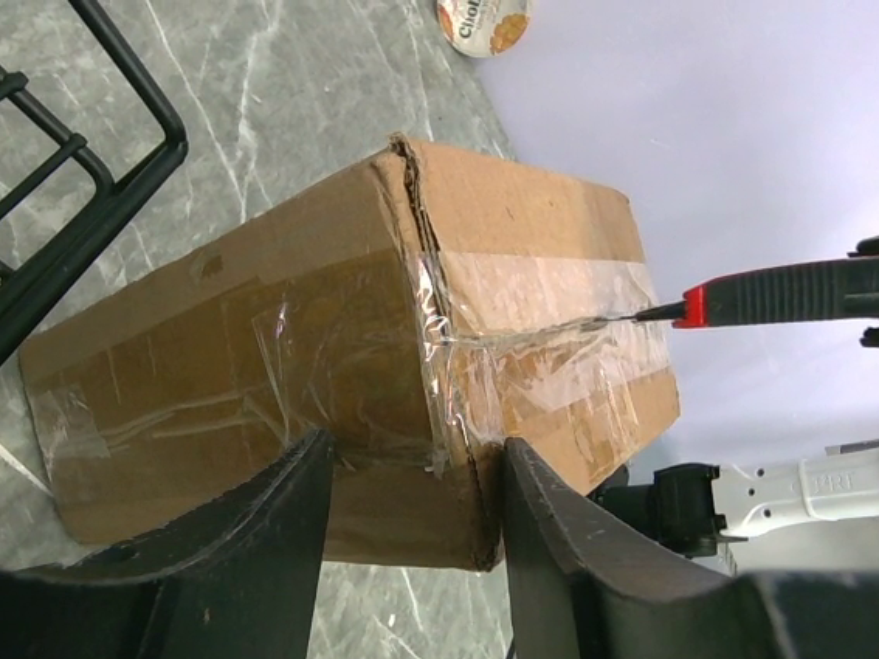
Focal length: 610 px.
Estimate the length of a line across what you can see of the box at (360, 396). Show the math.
Actual size ≈ 25.1 cm
Opposite edges: (98, 542), (640, 243)
Apparent size = sqrt((640 - 98)^2 + (542 - 243)^2) = 619 px
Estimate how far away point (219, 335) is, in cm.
16.5
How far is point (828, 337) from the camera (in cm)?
75.8
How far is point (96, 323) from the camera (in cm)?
20.6
